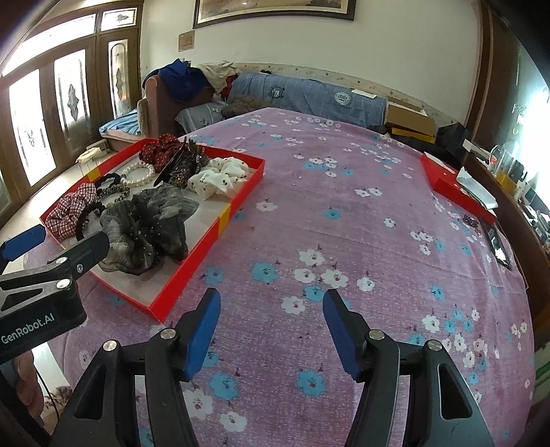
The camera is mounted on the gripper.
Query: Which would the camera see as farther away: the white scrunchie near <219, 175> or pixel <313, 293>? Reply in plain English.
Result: The white scrunchie near <219, 175> is further away.
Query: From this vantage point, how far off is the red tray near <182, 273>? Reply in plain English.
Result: I'd say 16.6 cm.
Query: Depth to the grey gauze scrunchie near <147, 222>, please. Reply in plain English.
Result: Maybe 17.0 cm.
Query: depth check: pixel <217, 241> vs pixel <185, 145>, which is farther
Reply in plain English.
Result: My answer is pixel <185, 145>.
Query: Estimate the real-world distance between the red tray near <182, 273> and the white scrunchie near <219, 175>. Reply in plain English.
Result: Approximately 13.0 cm.
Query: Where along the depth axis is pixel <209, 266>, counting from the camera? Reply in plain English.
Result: Maybe 20.0 cm.
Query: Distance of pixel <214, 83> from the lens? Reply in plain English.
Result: Depth: 157.3 cm.
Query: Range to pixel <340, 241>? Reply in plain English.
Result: Roughly 24.2 cm.
